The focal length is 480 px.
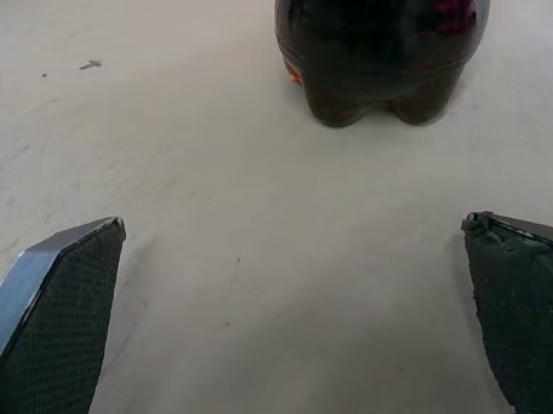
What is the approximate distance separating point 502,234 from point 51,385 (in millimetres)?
77

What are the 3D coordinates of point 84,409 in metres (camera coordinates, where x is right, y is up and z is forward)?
(-0.030, -0.032, 0.074)

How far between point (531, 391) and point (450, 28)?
81mm

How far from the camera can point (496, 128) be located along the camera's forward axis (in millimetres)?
139

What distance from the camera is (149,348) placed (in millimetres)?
99

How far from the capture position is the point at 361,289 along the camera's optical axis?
0.106 meters

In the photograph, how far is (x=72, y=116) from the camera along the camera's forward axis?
155mm

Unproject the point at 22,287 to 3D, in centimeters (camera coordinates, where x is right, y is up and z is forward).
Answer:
(-3.6, -1.1, 6.5)

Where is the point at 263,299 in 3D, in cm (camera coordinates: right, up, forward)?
(-0.3, -2.0, 10.6)

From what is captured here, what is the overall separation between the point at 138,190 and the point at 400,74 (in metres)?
0.075

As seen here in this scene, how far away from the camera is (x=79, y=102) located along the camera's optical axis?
16.1 cm

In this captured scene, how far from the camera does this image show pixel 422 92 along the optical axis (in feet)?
0.417

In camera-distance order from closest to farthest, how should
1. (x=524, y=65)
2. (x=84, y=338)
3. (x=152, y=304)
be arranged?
(x=84, y=338)
(x=152, y=304)
(x=524, y=65)

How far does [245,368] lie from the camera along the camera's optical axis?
9.6cm

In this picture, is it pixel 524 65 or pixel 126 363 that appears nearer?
pixel 126 363

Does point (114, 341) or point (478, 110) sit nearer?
point (114, 341)

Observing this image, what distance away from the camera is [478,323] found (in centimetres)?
10.0

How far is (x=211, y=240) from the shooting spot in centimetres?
11.7

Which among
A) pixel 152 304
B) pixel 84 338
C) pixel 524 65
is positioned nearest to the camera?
pixel 84 338

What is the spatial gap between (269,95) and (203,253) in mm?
64

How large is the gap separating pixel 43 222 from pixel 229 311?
0.059 metres

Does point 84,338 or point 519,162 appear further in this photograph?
point 519,162
